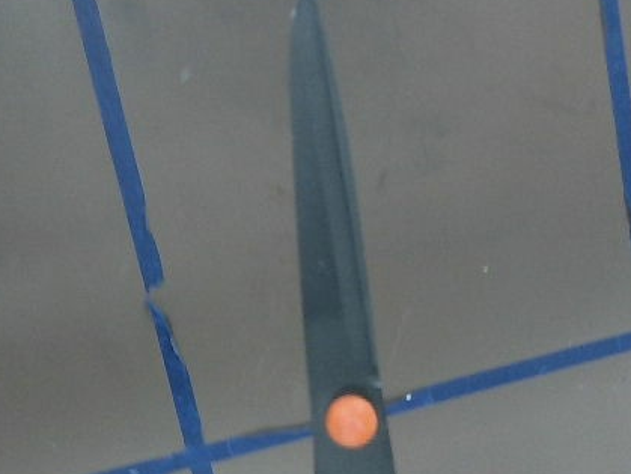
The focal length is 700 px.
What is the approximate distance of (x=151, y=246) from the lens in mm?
319

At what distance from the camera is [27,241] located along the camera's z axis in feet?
1.018

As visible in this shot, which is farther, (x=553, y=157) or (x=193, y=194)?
(x=553, y=157)

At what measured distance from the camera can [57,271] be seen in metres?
0.314

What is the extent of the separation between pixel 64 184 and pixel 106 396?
10.0 centimetres

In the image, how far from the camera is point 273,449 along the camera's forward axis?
338mm

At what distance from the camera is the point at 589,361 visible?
14.20 inches

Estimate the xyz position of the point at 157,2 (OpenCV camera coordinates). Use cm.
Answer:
(-6.9, -10.3, 31.0)

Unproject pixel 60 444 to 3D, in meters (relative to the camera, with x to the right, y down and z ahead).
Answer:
(-0.120, 0.098, 0.321)

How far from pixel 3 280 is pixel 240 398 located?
0.398 ft

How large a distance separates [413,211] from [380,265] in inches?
1.20

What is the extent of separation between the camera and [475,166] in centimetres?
34.0

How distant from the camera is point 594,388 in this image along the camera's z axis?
36.3 centimetres

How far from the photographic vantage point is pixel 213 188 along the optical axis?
0.321 meters

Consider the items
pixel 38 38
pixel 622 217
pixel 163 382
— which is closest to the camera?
pixel 38 38

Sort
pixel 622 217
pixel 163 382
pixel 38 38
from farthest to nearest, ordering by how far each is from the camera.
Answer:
pixel 622 217 → pixel 163 382 → pixel 38 38

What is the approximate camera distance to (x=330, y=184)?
0.554 ft

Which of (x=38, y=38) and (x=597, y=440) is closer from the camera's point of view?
(x=38, y=38)

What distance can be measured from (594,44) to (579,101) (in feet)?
0.091

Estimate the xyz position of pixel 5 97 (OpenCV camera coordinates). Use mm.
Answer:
(-135, -61, 303)

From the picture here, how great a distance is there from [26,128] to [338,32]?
0.477 ft

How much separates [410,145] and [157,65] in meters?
0.121
